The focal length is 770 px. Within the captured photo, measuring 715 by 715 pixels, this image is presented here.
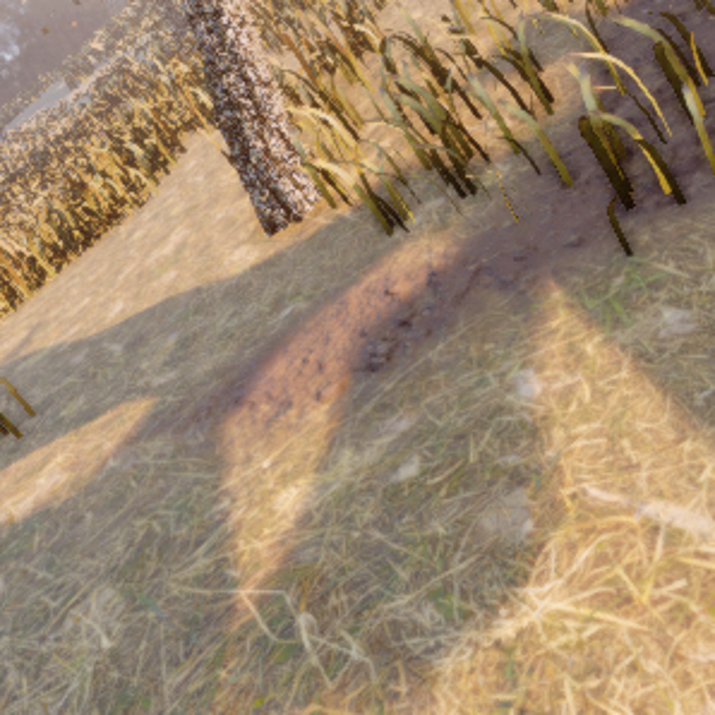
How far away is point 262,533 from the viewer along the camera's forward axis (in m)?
4.74

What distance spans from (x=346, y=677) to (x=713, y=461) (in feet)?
6.12

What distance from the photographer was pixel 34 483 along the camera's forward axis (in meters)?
7.18

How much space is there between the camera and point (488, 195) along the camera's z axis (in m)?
6.44

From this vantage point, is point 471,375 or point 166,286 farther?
point 166,286

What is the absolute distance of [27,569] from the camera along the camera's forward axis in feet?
19.2

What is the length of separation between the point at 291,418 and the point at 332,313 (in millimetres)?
1304

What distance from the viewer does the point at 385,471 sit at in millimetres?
4644

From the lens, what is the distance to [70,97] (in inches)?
1726

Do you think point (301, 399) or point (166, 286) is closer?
point (301, 399)

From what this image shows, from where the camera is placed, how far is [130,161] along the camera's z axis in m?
17.3

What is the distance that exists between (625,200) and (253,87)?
444 cm

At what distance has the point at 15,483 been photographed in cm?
741

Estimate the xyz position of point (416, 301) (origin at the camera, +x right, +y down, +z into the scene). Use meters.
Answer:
(0.45, -0.47, 6.01)

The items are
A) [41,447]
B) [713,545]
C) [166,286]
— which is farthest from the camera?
[166,286]

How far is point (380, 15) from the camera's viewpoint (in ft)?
46.8

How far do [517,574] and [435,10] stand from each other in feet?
35.6

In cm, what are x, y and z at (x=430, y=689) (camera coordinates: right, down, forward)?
(28, 129, 333)

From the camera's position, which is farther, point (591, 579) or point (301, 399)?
point (301, 399)

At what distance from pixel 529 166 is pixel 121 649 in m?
4.72

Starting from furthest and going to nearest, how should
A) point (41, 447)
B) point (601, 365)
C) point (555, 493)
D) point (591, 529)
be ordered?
point (41, 447), point (601, 365), point (555, 493), point (591, 529)

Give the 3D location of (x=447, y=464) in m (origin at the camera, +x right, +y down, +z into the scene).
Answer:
(0.49, 0.56, 4.42)

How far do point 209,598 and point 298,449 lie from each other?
1.16 meters
